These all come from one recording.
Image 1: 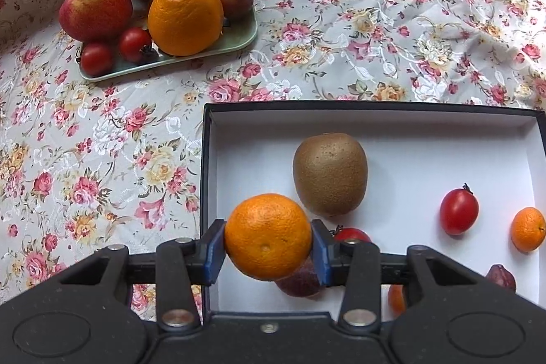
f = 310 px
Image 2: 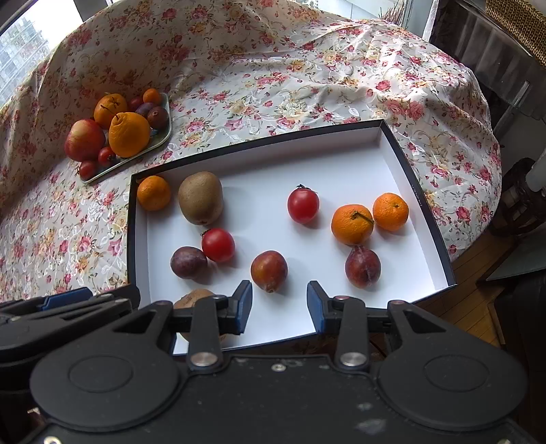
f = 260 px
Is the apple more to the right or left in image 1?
left
